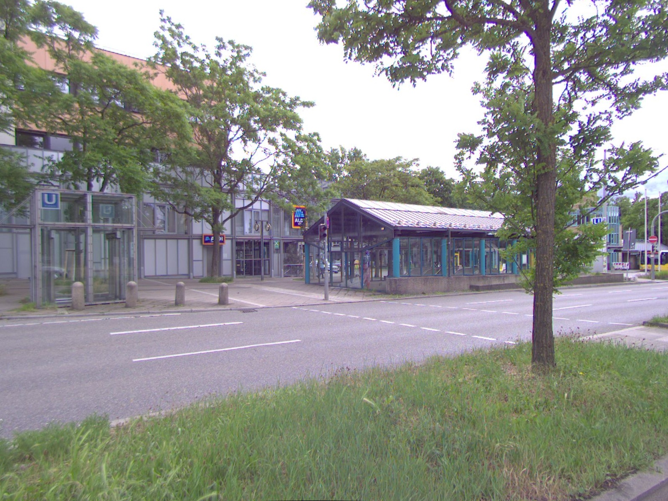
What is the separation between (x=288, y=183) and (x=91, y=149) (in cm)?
1063

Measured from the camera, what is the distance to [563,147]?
4.67 m

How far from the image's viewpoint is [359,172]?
3296 cm

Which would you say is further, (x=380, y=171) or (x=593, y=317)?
(x=380, y=171)

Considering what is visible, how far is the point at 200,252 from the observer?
97.1ft

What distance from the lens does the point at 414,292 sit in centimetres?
1849

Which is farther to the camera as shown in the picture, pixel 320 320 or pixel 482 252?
pixel 482 252

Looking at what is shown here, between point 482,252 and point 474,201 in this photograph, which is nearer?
point 474,201

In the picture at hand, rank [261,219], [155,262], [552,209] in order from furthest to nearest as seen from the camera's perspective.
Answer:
[261,219], [155,262], [552,209]

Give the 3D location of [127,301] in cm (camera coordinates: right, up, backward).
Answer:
(-646, -152, -1258)

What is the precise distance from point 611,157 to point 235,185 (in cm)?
2358

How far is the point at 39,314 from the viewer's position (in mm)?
10919

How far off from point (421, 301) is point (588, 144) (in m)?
11.2

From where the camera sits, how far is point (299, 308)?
506 inches

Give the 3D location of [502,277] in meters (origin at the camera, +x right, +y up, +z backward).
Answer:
(9.84, -1.53, -24.55)

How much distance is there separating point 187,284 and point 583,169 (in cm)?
1914

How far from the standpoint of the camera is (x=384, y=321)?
9.88 metres

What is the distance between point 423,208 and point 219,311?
14.8 metres

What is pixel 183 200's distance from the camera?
23888mm

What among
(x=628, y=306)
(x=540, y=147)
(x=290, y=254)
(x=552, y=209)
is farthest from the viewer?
(x=290, y=254)

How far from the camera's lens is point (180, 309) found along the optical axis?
1248cm

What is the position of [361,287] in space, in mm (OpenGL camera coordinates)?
(1316, -1747, -19964)

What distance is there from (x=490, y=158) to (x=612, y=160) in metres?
1.56
